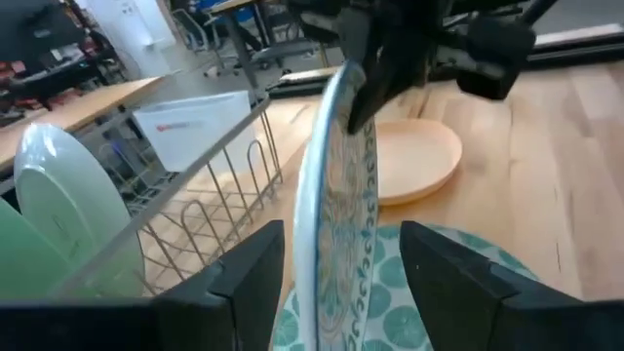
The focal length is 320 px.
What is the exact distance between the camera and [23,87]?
2.29m

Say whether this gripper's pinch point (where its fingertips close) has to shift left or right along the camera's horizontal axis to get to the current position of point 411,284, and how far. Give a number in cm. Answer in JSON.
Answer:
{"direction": "right", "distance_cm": 1.9}

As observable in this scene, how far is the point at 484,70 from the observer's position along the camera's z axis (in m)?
0.22

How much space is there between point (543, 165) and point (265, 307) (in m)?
0.40

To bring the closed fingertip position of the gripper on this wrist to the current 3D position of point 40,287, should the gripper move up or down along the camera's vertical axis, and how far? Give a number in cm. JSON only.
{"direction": "down", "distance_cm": 6.6}

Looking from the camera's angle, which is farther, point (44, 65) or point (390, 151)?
point (44, 65)

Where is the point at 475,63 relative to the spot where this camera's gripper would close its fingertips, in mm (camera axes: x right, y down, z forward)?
(103, -100, 111)

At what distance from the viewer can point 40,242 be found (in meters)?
0.24

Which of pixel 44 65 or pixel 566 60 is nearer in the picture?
pixel 566 60

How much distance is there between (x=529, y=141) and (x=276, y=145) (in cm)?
40.2

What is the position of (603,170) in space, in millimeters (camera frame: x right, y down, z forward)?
(304, -9, 329)

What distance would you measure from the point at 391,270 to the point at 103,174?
28.5 centimetres

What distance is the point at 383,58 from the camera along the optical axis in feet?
0.75

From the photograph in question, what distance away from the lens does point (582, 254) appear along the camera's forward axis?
0.27m

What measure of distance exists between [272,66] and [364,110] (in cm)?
410.4

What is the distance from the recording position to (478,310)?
0.210ft

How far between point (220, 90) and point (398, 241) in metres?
4.11

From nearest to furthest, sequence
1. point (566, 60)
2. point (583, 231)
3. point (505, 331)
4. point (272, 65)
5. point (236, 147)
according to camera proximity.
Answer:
point (505, 331) → point (583, 231) → point (236, 147) → point (566, 60) → point (272, 65)

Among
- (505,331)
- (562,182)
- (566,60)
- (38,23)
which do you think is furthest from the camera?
(38,23)

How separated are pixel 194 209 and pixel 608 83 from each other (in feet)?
2.11

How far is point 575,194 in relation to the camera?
1.034ft

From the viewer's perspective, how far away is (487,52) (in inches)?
8.05

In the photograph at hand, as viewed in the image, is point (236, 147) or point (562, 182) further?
point (236, 147)

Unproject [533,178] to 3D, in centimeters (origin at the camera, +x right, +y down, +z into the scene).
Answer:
(24.4, 0.1, 34.8)

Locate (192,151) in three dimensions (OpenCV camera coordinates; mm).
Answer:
(-175, -38, 451)

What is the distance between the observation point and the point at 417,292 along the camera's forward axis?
9.1 centimetres

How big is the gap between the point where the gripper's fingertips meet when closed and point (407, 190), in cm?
30.0
